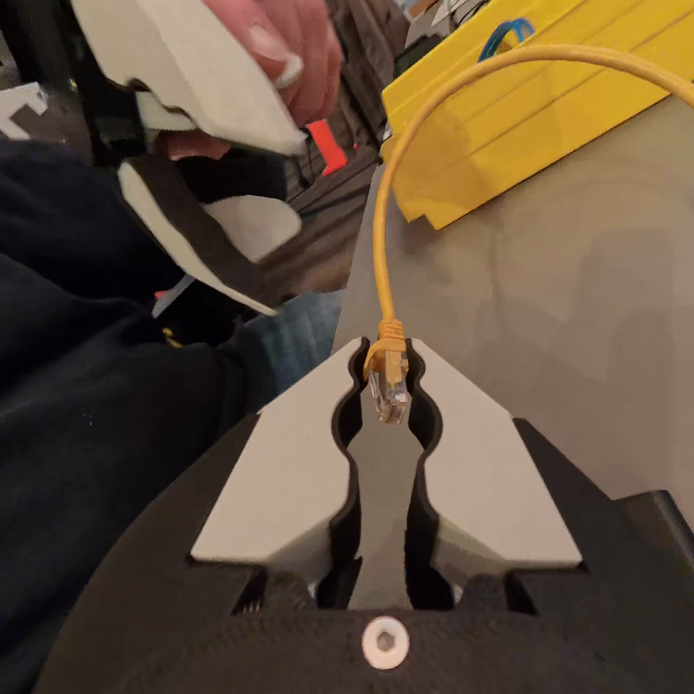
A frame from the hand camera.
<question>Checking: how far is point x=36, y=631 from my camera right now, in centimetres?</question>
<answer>It's roughly 22.0 centimetres from the lens.</answer>
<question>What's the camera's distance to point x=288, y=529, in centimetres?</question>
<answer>About 6.6 centimetres.</answer>
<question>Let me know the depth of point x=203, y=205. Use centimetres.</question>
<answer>I'd say 18.1 centimetres.</answer>
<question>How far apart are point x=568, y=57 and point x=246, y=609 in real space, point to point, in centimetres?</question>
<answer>Somewhere around 20.2 centimetres.</answer>
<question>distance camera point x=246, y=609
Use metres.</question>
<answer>Its depth is about 0.058 metres.</answer>
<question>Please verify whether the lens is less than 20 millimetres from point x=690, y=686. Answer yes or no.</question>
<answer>no</answer>
